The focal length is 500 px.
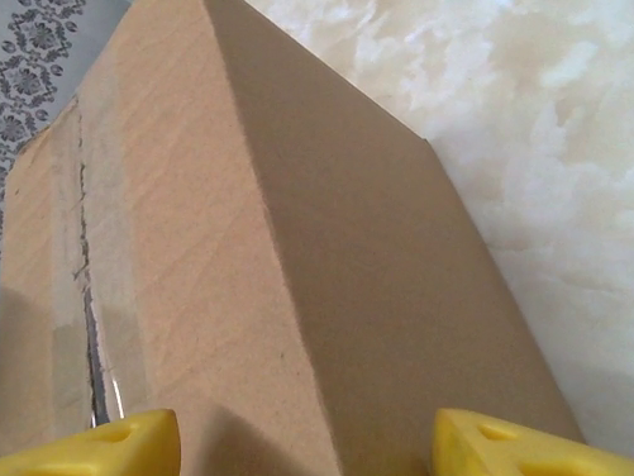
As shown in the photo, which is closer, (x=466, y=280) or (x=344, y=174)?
(x=344, y=174)

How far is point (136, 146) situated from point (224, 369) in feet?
0.255

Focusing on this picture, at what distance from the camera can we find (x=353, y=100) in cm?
20.2

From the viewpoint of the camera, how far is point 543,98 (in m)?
0.242

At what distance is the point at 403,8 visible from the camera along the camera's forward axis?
315 mm

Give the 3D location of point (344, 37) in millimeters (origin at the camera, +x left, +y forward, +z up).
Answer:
(-19, 343, 137)

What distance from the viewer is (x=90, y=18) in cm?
63.3

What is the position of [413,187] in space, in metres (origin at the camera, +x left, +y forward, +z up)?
(-0.037, 0.195, 0.019)

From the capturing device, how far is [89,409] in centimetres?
12.9

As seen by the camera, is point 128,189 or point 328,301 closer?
point 328,301

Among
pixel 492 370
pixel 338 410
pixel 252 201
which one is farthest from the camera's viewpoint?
pixel 492 370

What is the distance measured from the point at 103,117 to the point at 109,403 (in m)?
0.093

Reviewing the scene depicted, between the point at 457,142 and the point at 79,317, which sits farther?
the point at 457,142

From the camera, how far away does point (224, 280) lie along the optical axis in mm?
103

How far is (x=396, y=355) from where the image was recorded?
0.108 meters

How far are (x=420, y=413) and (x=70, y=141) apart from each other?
0.497ft

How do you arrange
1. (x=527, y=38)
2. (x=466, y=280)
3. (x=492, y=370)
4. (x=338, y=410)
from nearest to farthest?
(x=338, y=410), (x=492, y=370), (x=466, y=280), (x=527, y=38)

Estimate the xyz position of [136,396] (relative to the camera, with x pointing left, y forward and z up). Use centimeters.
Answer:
(4.2, 11.4, -3.7)

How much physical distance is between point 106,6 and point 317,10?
41.3cm

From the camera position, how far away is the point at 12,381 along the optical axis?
0.542 ft

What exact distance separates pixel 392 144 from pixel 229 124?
0.109m

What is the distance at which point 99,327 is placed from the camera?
5.28 inches

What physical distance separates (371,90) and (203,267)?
0.235m
